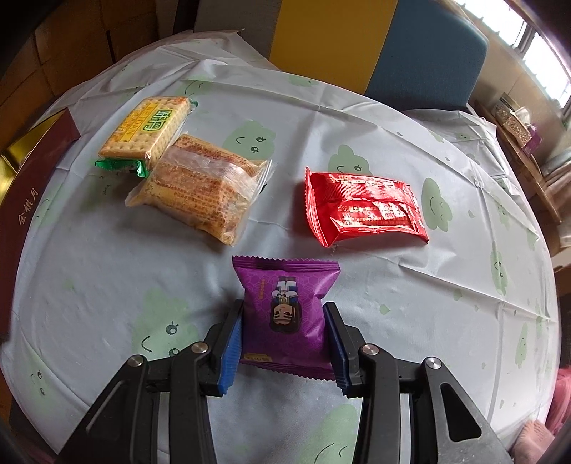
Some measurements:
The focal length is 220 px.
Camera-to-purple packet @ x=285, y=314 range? 3.7 in
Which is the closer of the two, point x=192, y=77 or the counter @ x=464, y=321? the counter @ x=464, y=321
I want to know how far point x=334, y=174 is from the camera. 6.1 in
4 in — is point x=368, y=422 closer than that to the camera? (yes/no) yes
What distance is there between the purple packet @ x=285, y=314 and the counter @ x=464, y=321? 6.5 in
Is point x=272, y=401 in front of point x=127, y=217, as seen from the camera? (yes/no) yes
